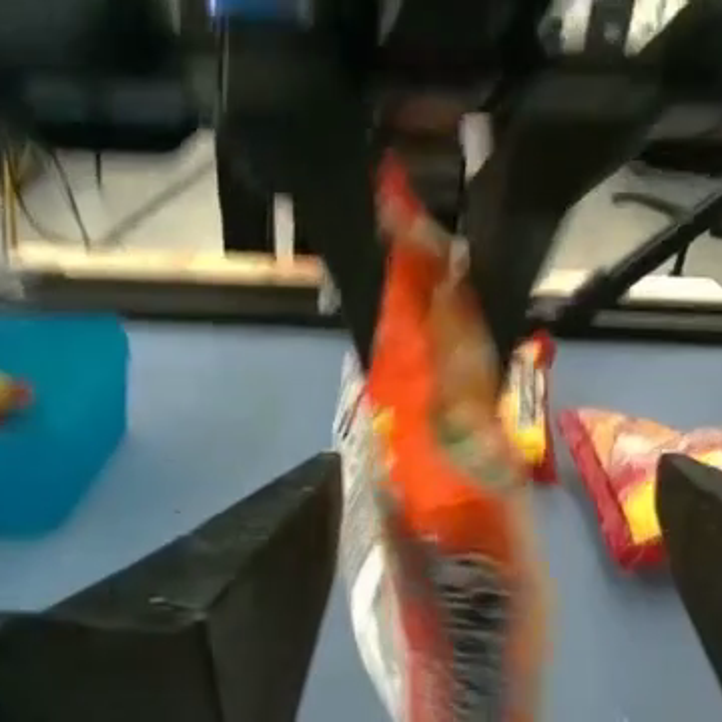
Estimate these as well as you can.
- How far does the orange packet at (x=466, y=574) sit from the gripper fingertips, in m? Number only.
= 0.017
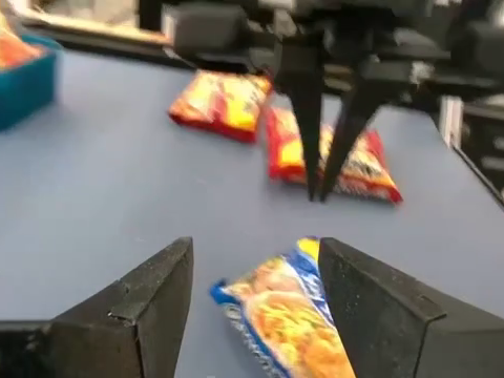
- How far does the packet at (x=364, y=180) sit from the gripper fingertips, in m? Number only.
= 0.266
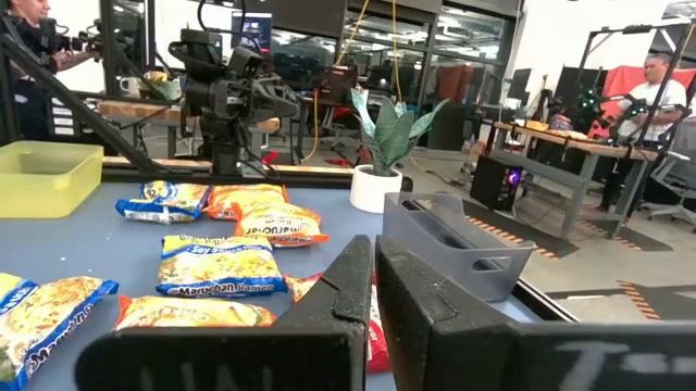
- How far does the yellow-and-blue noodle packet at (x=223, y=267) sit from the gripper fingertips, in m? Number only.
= 0.314
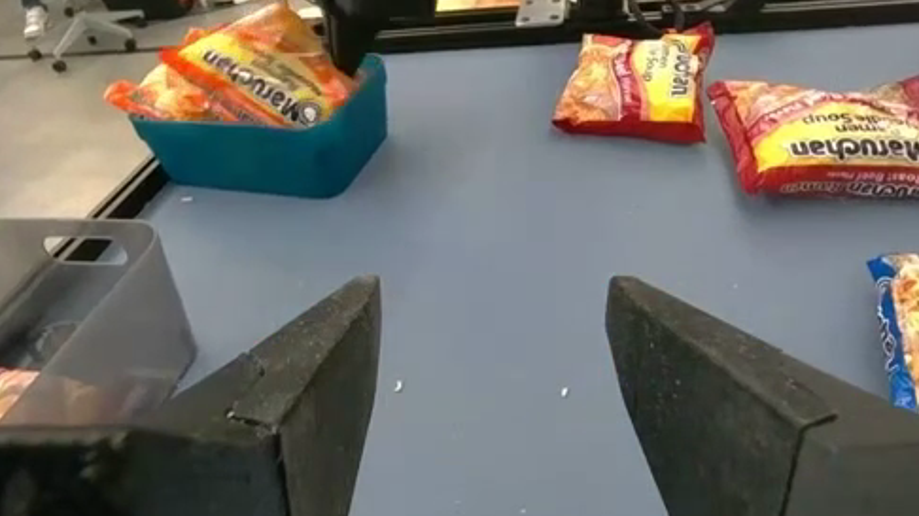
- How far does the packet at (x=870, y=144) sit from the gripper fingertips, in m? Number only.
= 0.358
